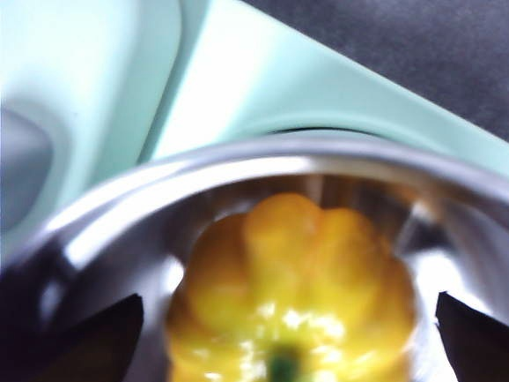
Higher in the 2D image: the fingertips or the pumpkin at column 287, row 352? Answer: the fingertips
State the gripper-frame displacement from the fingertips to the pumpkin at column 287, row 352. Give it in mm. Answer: 1 mm to the left, 5 mm down and 14 mm back
